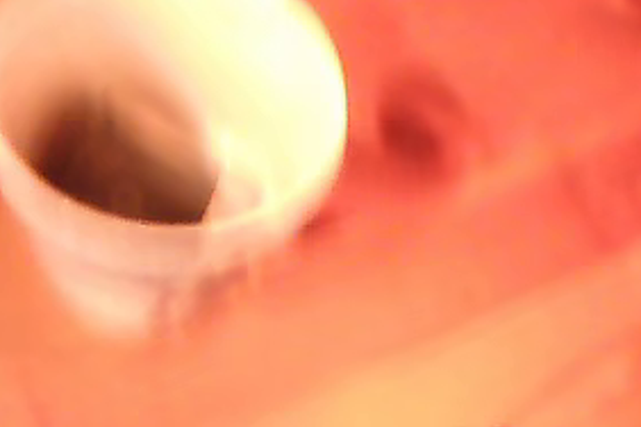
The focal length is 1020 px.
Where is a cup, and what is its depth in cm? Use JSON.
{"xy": [160, 69], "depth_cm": 28.5}
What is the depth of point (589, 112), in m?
0.37
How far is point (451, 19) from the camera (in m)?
0.37
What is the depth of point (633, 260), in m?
0.35
